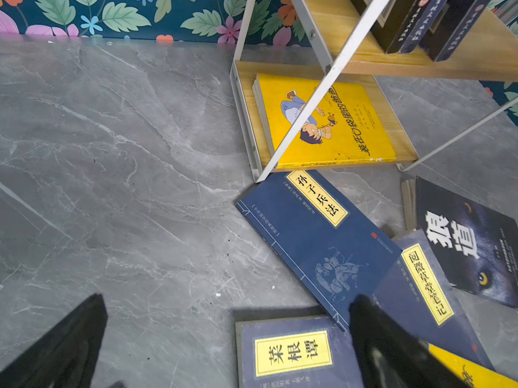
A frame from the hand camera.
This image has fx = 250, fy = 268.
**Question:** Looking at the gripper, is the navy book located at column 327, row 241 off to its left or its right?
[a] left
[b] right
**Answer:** b

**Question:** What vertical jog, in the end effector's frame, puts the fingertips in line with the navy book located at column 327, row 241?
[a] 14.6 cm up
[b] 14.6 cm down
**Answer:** b

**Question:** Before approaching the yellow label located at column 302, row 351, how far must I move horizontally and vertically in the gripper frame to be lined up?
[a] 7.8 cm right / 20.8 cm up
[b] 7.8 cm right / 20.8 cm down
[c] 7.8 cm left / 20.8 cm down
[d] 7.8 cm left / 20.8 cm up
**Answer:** b

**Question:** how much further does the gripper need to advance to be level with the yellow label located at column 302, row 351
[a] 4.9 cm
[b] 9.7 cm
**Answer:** b

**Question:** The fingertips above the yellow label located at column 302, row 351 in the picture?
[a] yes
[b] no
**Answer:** a

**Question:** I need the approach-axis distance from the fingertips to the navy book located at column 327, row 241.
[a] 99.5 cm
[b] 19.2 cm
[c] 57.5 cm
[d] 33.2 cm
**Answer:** b

